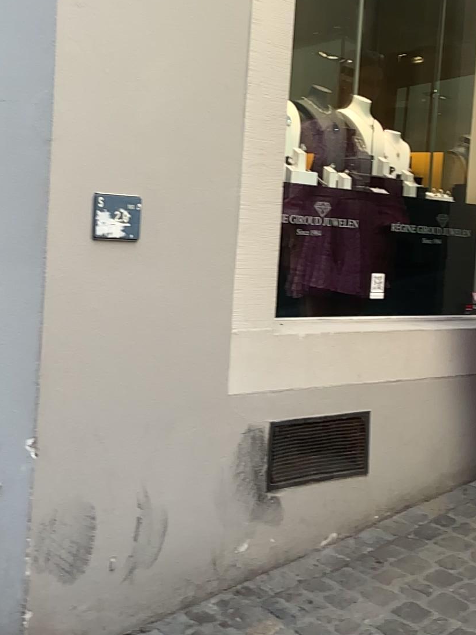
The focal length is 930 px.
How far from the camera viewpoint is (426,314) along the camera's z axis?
345 centimetres

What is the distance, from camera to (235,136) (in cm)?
266

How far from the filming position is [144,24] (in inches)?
95.0

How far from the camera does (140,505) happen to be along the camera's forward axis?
257 cm

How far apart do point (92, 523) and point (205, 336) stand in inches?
23.4

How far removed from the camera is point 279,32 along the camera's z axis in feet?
8.88

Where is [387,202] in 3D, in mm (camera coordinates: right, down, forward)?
(590, -454, 3623)

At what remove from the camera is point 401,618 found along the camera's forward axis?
263 centimetres

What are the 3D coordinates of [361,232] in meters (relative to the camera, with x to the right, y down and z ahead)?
(0.47, -0.32, 3.52)

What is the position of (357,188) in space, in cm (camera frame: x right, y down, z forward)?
(47, -50, 362)

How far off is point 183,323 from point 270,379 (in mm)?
391

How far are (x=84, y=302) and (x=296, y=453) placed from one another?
952 mm

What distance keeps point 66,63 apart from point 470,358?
1.95 meters

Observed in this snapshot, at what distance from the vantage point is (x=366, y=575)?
2.86m

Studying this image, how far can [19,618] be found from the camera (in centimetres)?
240

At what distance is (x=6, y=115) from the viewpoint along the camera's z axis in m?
2.37

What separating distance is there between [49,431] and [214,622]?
730mm
